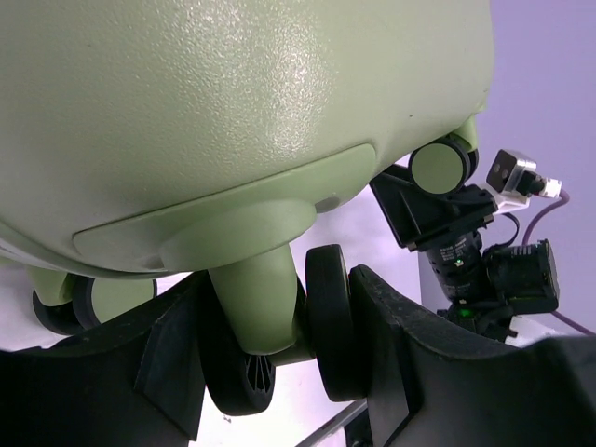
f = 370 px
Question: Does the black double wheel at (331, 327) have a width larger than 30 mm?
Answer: no

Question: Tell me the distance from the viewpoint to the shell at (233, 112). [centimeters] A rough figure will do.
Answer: The shell at (233, 112) is at a depth of 7 cm.

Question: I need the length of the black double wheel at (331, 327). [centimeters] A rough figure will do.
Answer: In real life, the black double wheel at (331, 327) is about 5 cm long.

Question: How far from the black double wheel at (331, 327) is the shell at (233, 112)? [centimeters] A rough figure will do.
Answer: The real-world distance between the shell at (233, 112) and the black double wheel at (331, 327) is approximately 7 cm.

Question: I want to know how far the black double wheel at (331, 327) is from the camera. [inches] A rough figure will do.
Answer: The distance from the camera to the black double wheel at (331, 327) is 4 in.

